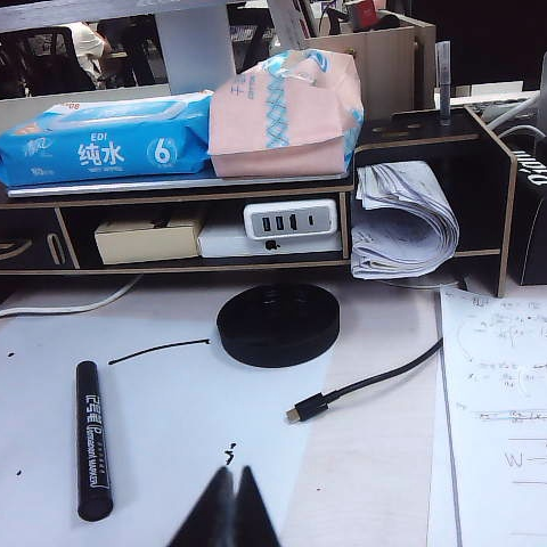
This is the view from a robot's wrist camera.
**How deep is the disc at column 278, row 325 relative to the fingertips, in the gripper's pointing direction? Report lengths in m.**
0.269 m along the approach axis.

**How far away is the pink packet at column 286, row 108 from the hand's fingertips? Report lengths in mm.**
The gap is 348 mm.

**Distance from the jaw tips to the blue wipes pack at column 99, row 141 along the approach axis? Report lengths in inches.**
Estimated 13.9 in.

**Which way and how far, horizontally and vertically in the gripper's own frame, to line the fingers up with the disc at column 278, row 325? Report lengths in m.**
The alignment correction needed for the disc at column 278, row 325 in the end effector's frame is 0.003 m to the left and 0.171 m down.

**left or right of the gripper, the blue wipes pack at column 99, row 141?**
Easy: left.

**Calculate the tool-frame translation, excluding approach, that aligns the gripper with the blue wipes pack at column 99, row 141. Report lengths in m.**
Shift 0.151 m to the left and 0.050 m down.

